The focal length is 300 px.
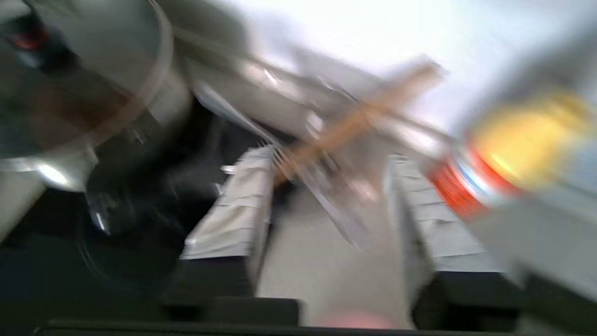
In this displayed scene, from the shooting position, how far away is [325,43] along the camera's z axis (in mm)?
403

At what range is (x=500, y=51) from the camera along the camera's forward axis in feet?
1.05

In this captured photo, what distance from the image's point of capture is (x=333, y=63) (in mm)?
412

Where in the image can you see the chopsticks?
(358, 119)

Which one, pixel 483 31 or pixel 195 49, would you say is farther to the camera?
pixel 195 49

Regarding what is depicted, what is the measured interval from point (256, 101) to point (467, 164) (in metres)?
0.29

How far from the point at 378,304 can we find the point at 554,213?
0.843 feet

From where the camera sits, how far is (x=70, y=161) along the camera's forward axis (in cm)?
29.2

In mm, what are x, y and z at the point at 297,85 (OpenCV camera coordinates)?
(-4, -130, 443)

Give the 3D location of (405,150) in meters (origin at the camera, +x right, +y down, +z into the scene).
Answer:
(0.150, -0.033, 0.427)

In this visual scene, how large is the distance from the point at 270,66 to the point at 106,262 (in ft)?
1.15

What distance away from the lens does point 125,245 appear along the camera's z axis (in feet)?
1.23

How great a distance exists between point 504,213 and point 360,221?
0.18 metres

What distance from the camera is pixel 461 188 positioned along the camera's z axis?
0.33 meters

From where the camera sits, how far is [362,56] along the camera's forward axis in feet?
1.28

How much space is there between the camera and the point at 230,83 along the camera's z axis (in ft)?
1.51

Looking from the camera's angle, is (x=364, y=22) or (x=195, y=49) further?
(x=195, y=49)
